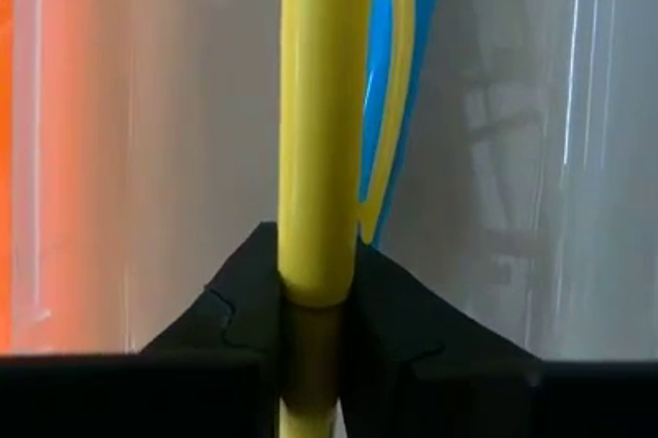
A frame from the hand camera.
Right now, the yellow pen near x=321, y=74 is 5.4 centimeters from the gripper tips.
